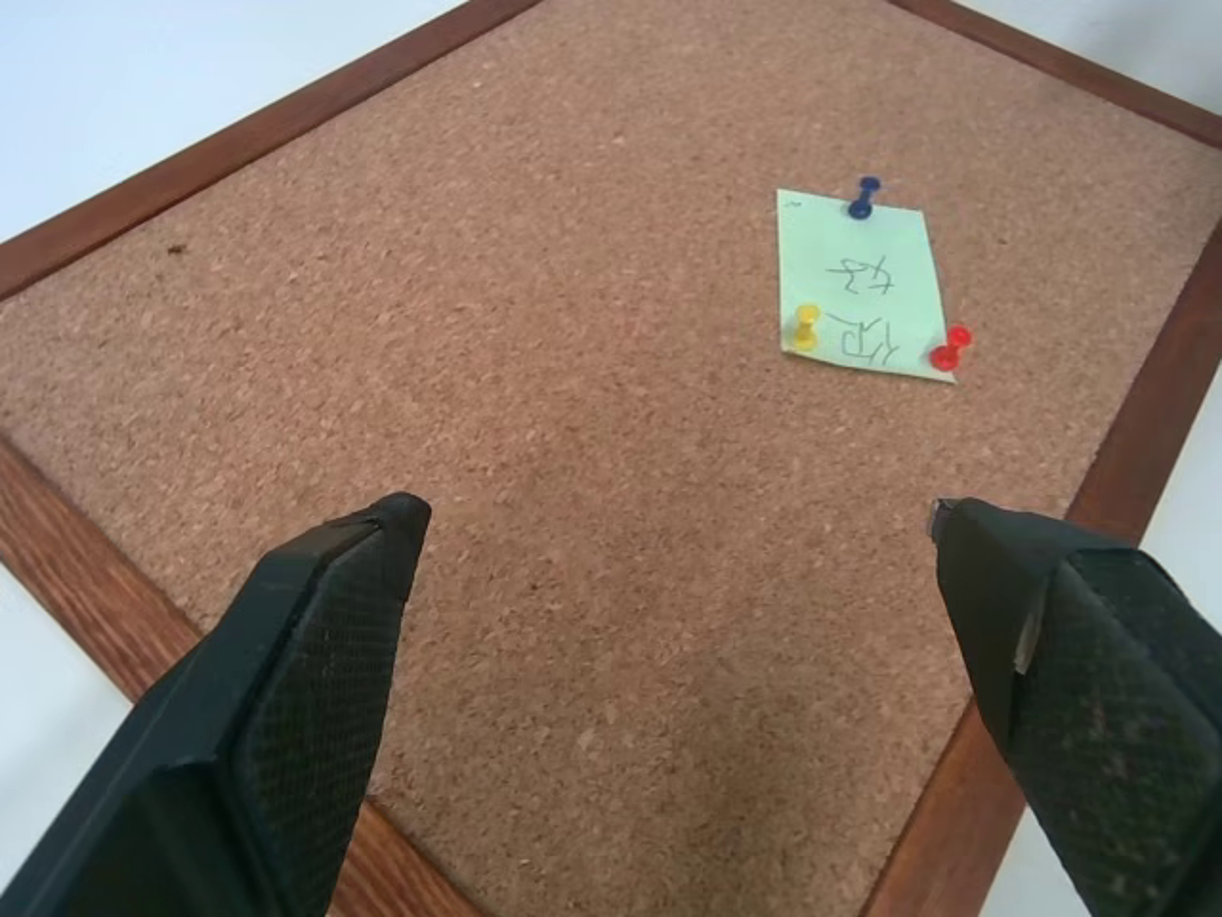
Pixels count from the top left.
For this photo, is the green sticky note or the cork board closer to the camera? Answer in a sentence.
That would be the cork board.

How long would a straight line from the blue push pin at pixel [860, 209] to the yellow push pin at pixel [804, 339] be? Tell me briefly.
Roughly 6.3 centimeters in a straight line.

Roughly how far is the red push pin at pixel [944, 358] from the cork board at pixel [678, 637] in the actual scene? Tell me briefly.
Straight line: 11.5 centimeters.

